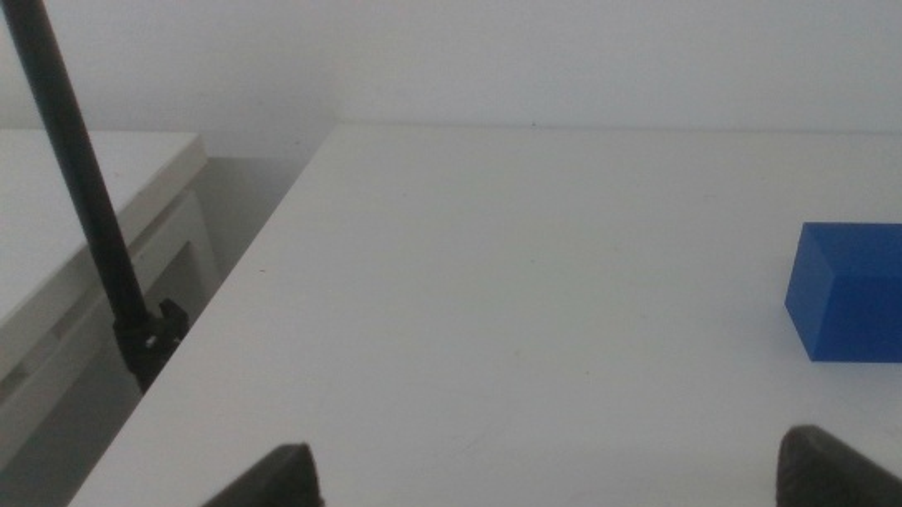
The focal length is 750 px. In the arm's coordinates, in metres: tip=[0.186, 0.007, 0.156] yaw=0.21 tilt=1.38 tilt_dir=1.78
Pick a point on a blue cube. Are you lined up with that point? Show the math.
Blue cube: at (868, 275)
Spot straight below the gripper: below the image
Gap right in the image ≈ 0.145 m
Gap up in the image ≈ 0.198 m
Image right, in the arm's axes = (cos(yaw), sin(yaw)) = (cos(0.21), sin(0.21)) = (0.978, 0.208)
Image up, in the arm's axes = (-sin(yaw), cos(yaw)) = (-0.208, 0.978)
Move = gap right · image right + gap up · image up = 0.145 · (0.978, 0.208) + 0.198 · (-0.208, 0.978) = (0.101, 0.224) m
New position = tip + move = (0.186, 0.007) + (0.101, 0.224) = (0.287, 0.231) m
Distance to move = √(0.101² + 0.224²) = 0.246 m
Lined up (within 0.02 m)? 0.246 ≥ 0.02, so no
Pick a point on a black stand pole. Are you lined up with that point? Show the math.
Black stand pole: at (150, 337)
Spot straight below the gripper: below the image
Gap right in the image ≈ -0.237 m
Gap up in the image ≈ 0.296 m
Image right, in the arm's axes = (cos(yaw), sin(yaw)) = (cos(0.21), sin(0.21)) = (0.978, 0.208)
Image up, in the arm's axes = (-sin(yaw), cos(yaw)) = (-0.208, 0.978)
Move = gap right · image right + gap up · image up = -0.237 · (0.978, 0.208) + 0.296 · (-0.208, 0.978) = (-0.293, 0.240) m
New position = tip + move = (0.186, 0.007) + (-0.293, 0.240) = (-0.107, 0.247) m
Distance to move = √((-0.293)² + 0.240²) = 0.379 m
Lined up (within 0.02 m)? 0.379 ≥ 0.02, so no
